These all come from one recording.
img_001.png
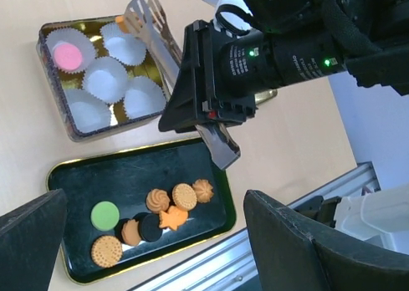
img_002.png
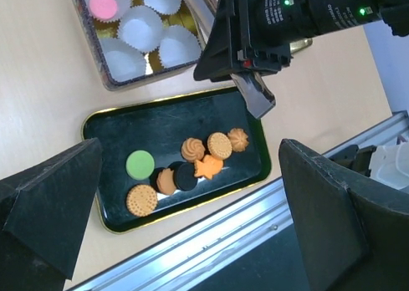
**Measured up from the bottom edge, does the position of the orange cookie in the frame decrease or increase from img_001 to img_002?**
Increase

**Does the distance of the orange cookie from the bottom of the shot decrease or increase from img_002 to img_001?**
Decrease

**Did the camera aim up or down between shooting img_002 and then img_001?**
Up

